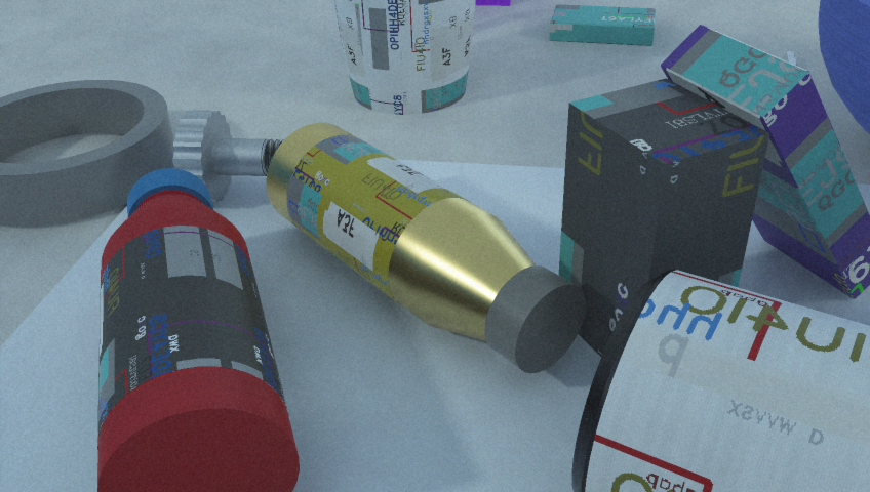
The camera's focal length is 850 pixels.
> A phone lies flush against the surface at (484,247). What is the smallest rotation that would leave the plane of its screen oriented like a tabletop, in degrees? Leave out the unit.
18
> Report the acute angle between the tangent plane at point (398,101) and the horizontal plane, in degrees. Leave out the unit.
82
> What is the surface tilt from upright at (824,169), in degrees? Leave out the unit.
0
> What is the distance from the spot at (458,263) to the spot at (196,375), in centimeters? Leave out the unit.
8.9
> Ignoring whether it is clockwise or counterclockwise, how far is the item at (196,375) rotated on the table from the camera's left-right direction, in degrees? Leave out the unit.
72
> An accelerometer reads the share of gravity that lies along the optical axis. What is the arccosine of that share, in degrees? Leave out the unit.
56
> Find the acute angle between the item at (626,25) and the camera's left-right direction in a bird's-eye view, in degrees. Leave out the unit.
13
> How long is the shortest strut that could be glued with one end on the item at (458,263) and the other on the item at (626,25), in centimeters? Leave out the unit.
21.0
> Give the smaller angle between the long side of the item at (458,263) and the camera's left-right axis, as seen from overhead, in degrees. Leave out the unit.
50
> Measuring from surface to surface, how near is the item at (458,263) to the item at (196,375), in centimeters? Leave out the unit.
2.1
